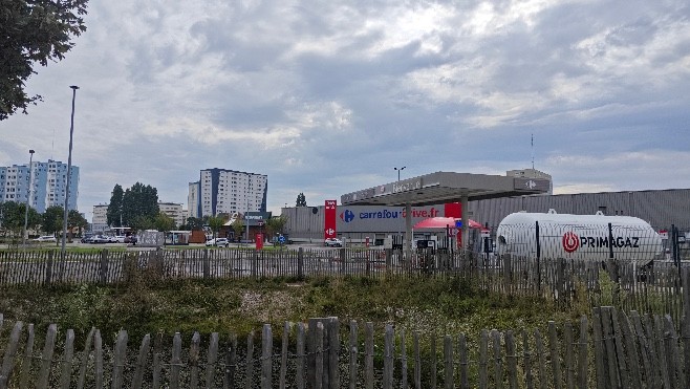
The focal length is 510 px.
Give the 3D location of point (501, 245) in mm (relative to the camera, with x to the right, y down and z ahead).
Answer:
(6551, 2147, 21391)

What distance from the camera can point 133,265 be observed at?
1697cm

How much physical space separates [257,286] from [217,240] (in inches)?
2189

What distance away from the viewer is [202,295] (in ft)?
51.1

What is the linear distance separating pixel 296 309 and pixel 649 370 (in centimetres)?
980

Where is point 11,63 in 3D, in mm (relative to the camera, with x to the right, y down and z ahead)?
(-8268, -3245, 12672)

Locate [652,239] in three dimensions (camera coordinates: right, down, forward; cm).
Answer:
(1311, 192, 2180)

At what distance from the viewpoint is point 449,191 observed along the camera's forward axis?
19234 millimetres

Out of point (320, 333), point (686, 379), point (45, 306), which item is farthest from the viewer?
point (45, 306)

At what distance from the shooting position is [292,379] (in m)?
7.76

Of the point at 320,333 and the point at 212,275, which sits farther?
the point at 212,275

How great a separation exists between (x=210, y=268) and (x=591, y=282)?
1268 cm

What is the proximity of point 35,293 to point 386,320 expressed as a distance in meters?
10.8

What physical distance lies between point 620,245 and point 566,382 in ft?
61.6

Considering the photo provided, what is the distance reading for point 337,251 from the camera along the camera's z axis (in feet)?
67.0

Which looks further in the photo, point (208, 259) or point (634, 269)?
point (208, 259)

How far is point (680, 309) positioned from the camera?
9883 mm

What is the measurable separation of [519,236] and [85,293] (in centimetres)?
1554

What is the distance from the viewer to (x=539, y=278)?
43.8 ft

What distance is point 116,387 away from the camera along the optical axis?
4.42m

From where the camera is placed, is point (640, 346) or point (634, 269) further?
point (634, 269)

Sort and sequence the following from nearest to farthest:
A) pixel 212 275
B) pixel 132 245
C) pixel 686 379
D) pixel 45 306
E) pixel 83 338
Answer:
pixel 686 379
pixel 83 338
pixel 45 306
pixel 212 275
pixel 132 245

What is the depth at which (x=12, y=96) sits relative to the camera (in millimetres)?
12547
